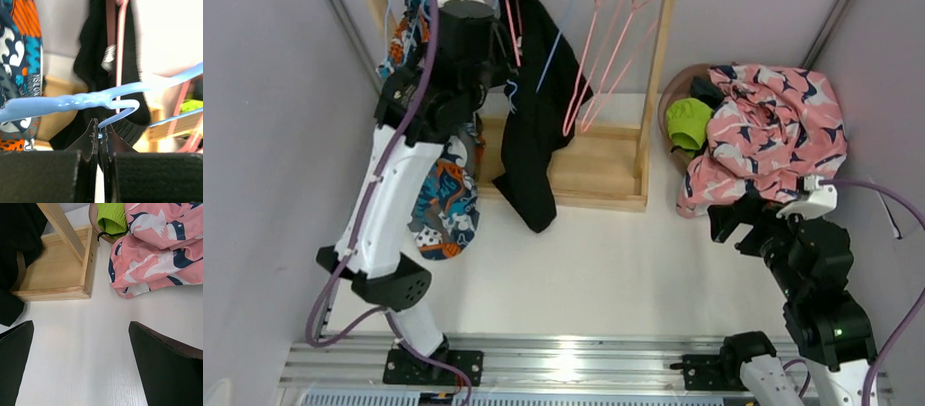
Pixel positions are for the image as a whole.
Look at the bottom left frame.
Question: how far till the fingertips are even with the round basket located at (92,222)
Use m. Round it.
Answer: 0.35 m.

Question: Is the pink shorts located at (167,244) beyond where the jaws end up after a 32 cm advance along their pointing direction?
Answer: No.

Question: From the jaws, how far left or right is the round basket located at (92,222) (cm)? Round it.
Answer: 3 cm right.

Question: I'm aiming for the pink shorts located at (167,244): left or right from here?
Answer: Right.

